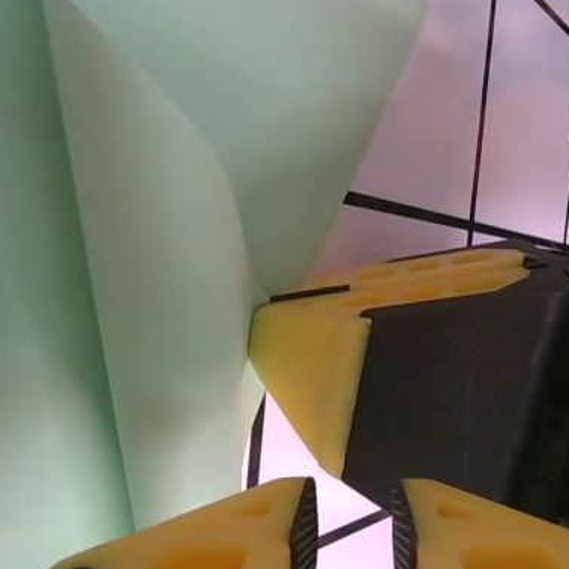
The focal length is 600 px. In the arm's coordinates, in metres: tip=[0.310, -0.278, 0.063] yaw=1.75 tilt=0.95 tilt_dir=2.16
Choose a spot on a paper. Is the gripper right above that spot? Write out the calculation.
Paper: pixel (231, 59)
Spot straight below the gripper: (156, 429)
Offset right in the image ~ 0.022 m
Offset up in the image ~ 0.079 m
Image right, in the arm's axes = (cos(yaw), sin(yaw)) = (cos(1.75), sin(1.75)) = (-0.178, 0.984)
Image up, in the arm's axes = (-sin(yaw), cos(yaw)) = (-0.984, -0.178)
Move = offset right * image right + offset up * image up = 0.022 * (-0.178, 0.984) + 0.079 * (-0.984, -0.178) = (-0.082, 0.008) m
New position = tip + move = (0.310, -0.278) + (-0.082, 0.008) = (0.228, -0.270) m
Distance to move = sqrt((-0.082)**2 + 0.008**2) = 0.082 m
Lined up (within 0.02 m)? 0.082 >= 0.02, so no
